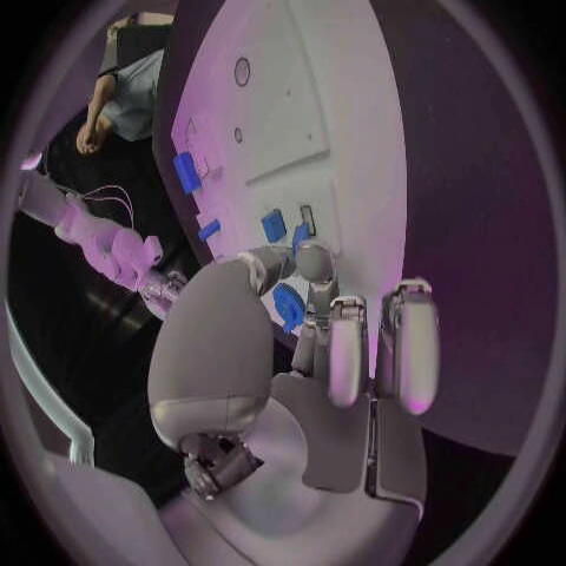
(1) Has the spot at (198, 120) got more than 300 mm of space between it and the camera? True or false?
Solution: False
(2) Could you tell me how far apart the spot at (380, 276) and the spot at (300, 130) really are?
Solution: 112 mm
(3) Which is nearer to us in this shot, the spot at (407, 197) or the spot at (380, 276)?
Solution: The spot at (407, 197)
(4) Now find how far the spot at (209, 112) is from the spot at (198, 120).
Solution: 17 mm
